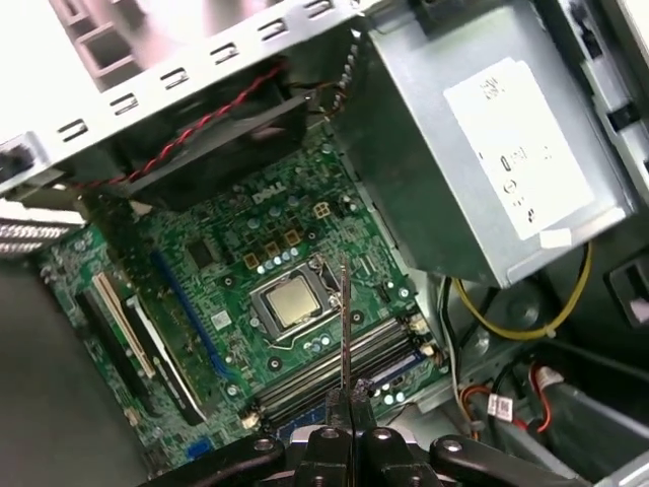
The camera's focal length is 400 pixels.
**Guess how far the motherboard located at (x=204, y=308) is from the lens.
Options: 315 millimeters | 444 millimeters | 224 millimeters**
315 millimeters

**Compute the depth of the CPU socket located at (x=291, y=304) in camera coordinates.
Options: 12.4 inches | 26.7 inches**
12.4 inches

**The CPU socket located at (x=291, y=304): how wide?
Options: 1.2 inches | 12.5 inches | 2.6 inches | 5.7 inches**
2.6 inches

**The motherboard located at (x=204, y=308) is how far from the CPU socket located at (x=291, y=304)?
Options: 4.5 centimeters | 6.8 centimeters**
6.8 centimeters

